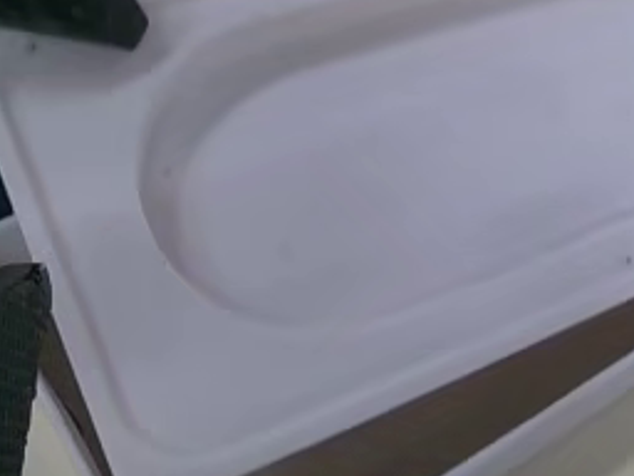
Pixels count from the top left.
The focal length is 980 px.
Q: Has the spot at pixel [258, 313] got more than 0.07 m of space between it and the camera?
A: Yes.
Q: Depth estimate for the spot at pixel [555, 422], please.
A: 0.169 m.
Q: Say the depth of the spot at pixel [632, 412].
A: 0.174 m.
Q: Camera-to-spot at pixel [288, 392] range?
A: 0.149 m.
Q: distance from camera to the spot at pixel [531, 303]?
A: 0.166 m.
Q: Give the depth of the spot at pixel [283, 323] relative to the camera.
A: 0.162 m.
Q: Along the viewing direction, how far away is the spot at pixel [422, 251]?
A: 0.172 m.
